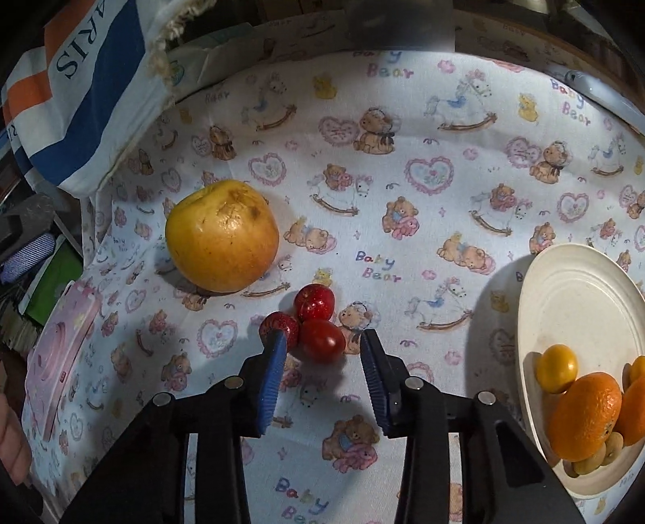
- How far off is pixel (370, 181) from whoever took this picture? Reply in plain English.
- Measured from the camera, pixel (370, 181) is 17.8 centimetres away.
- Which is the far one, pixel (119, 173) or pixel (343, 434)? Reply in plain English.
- From the camera's viewpoint, the farther of pixel (119, 173) and pixel (343, 434) is pixel (119, 173).
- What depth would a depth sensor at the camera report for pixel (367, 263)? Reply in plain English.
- The picture puts pixel (367, 263) at a depth of 18.5 centimetres.
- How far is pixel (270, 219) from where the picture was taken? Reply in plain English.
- Pixel (270, 219) lies at roughly 17.3 centimetres from the camera.
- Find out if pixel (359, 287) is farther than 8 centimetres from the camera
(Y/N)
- Y
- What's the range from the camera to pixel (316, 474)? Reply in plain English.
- Relative to the camera, pixel (316, 474) sits at a depth of 9.9 centimetres.
